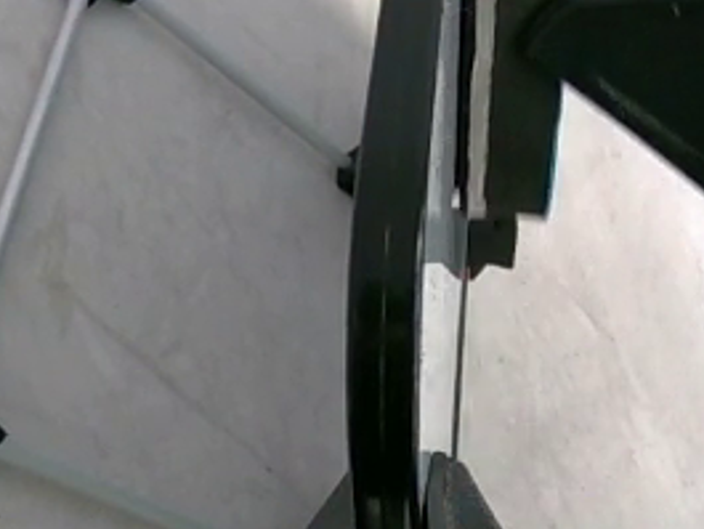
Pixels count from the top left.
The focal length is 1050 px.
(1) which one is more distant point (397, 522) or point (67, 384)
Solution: point (67, 384)
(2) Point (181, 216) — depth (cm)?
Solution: 28.9 centimeters
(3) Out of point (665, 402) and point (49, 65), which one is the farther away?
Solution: point (665, 402)
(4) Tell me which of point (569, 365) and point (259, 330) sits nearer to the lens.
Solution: point (259, 330)
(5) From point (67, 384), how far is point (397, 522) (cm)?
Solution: 15.4 centimeters
